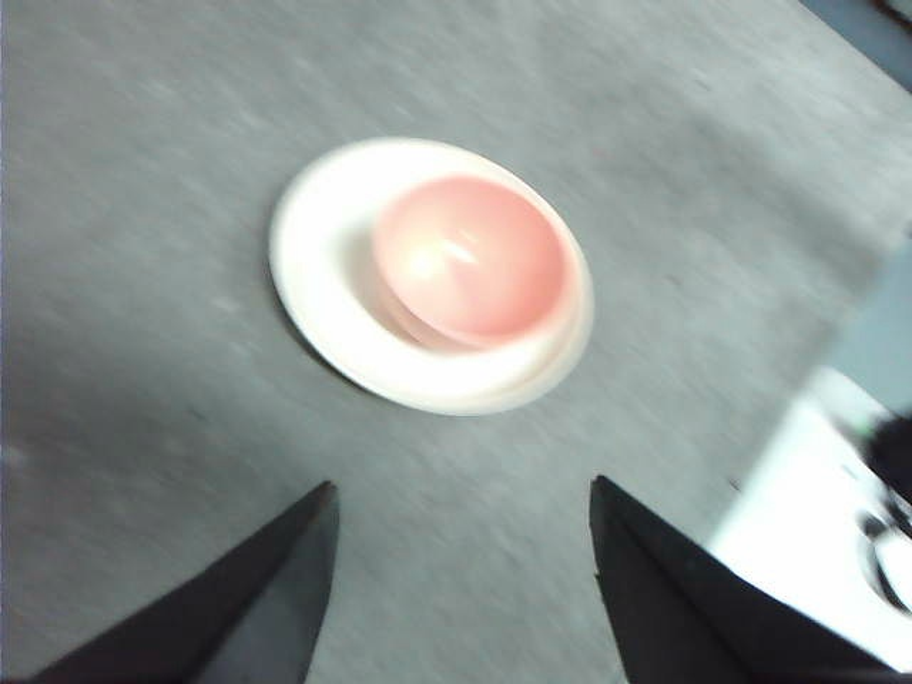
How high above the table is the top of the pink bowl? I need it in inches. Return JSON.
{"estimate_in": 2.2}
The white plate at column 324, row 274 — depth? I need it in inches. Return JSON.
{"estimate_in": 15.5}
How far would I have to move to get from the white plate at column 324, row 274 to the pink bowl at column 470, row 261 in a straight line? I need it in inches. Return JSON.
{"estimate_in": 3.9}
